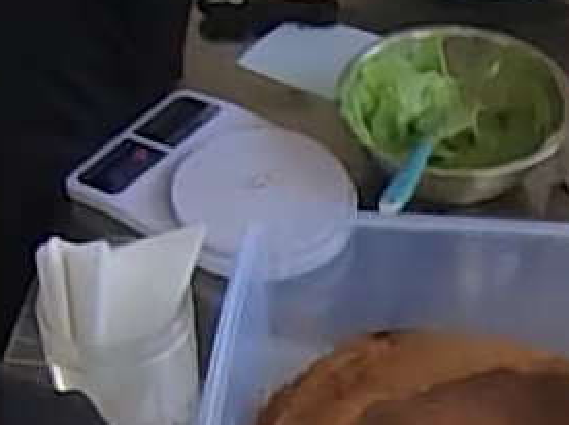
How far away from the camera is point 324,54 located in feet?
3.353

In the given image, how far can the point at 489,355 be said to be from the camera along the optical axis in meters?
0.673

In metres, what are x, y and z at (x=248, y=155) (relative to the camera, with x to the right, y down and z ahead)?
(-0.026, -0.041, 0.856)

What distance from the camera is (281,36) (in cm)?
101.5

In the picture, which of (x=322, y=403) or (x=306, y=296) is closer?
(x=322, y=403)

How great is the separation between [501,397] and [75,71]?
41.8 centimetres

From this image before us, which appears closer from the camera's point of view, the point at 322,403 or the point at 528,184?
the point at 322,403

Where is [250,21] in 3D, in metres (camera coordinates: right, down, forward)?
(-0.029, -0.161, 1.011)

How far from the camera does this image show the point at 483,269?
85.8cm

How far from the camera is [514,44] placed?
0.903 m

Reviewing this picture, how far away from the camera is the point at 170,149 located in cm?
88.3

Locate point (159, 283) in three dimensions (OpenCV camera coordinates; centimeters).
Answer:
(-7.0, 4.0, 66.0)

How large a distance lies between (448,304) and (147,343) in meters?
0.289

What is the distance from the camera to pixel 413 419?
1.998 feet

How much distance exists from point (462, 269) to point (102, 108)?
28.9 cm

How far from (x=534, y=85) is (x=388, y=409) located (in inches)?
14.48

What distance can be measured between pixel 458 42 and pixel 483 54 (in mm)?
21

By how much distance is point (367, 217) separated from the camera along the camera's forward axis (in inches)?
26.61

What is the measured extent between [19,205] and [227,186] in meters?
0.154

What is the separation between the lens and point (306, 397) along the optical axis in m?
0.680
